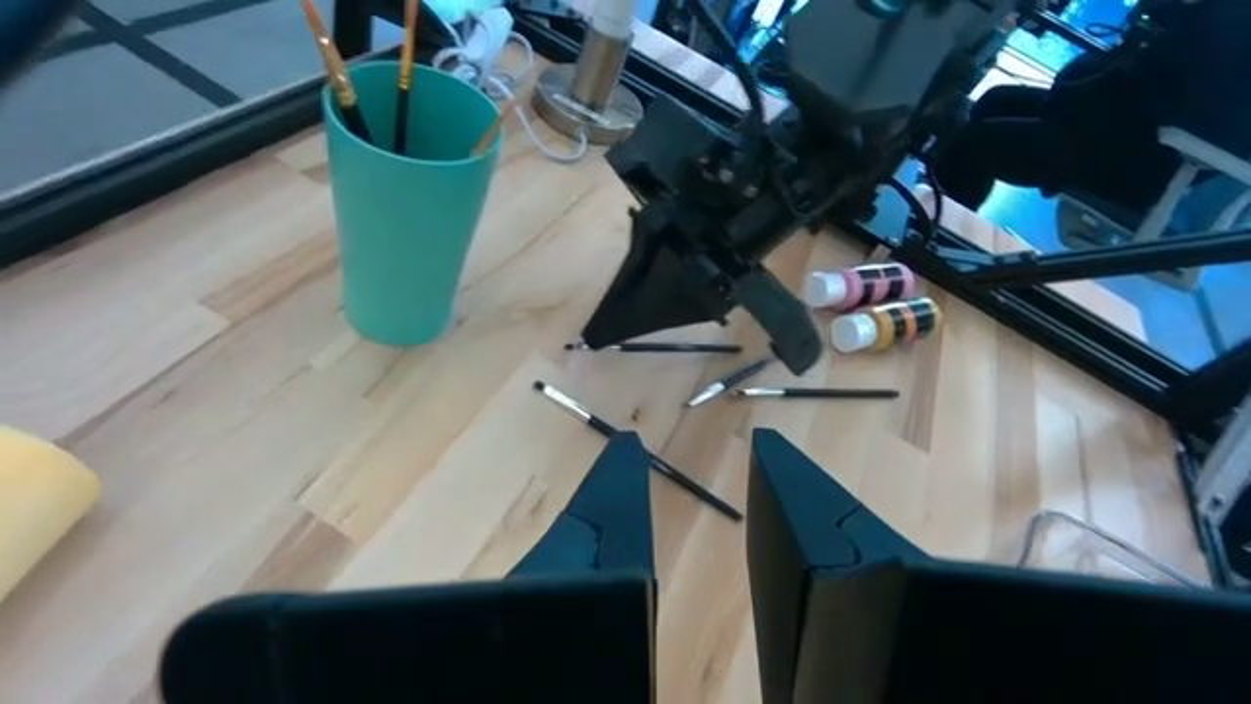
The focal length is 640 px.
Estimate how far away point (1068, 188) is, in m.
1.88
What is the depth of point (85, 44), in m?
1.63
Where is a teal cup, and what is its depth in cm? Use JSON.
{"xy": [407, 204], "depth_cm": 27.4}
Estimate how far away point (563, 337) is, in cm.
40.0
